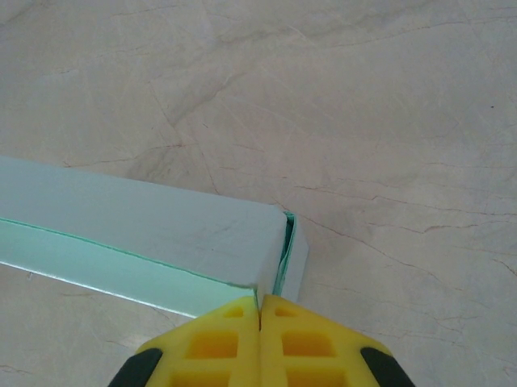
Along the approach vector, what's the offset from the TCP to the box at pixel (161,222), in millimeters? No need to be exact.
21 millimeters.

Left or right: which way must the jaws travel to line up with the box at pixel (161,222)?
Left.

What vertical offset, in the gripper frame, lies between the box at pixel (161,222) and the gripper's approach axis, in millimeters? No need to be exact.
Up 19 millimeters.

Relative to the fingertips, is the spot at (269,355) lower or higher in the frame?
Lower.

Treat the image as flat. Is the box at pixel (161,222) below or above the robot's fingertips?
Above.

